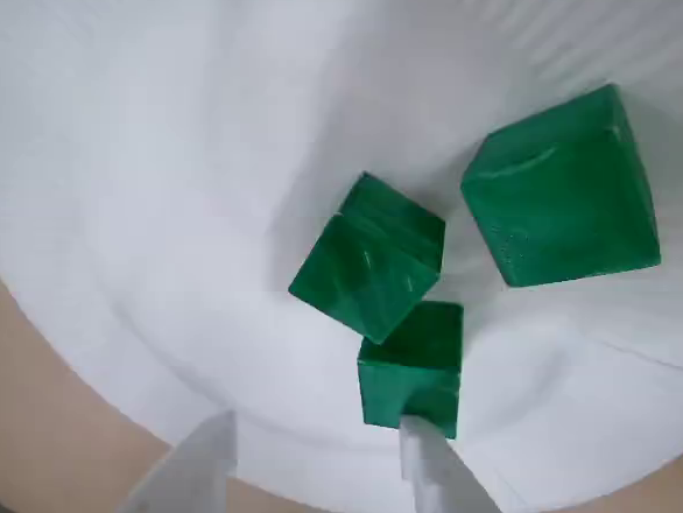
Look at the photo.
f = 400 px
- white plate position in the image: column 136, row 150
